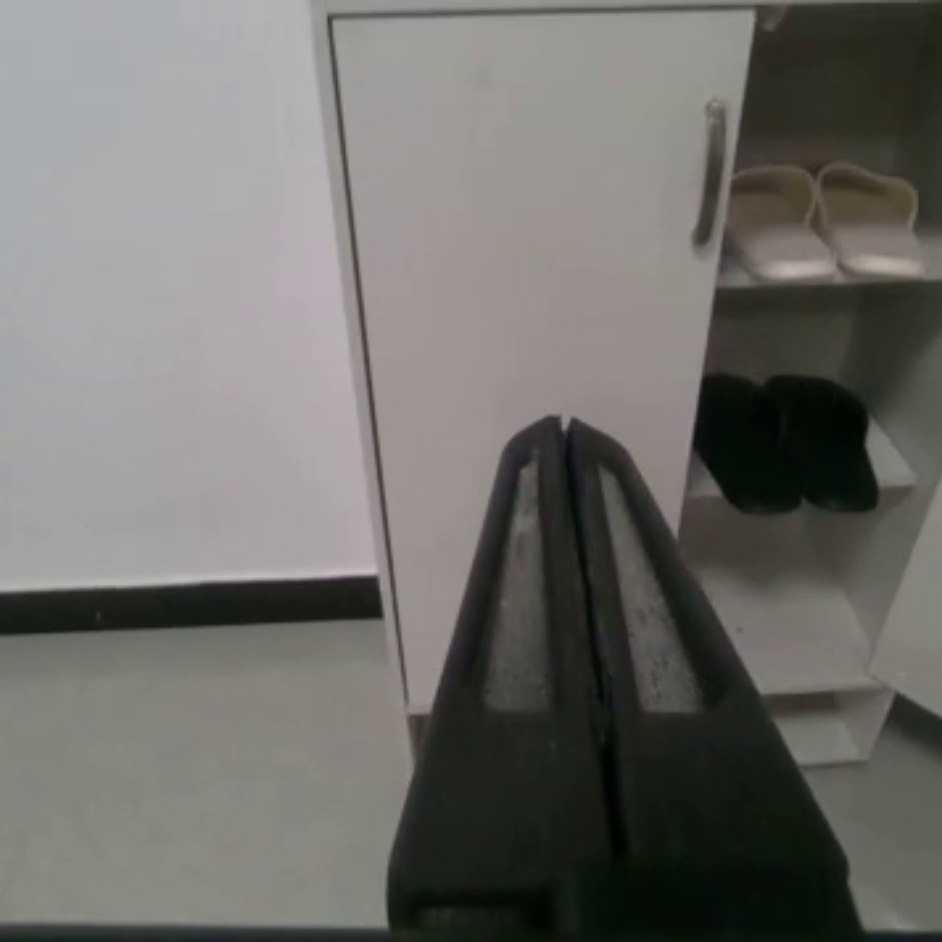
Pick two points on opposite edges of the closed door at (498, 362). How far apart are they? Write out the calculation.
Real size ≈ 27.1 cm
Endpoints: (365, 366), (703, 357)
Size in the image = √((703 − 365)² + (366 − 357)²) = 338 px
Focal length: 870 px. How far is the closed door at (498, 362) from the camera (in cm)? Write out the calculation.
Depth = focal length × real size / size in the image = 870 × 27.1 / 338 = 69.8 cm
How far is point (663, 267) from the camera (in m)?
0.655
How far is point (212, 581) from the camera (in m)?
1.192
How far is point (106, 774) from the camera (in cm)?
107.2
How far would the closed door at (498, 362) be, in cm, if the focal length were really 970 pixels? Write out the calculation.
Depth = focal length × real size / size in the image = 970 × 27.1 / 338 = 77.8 cm
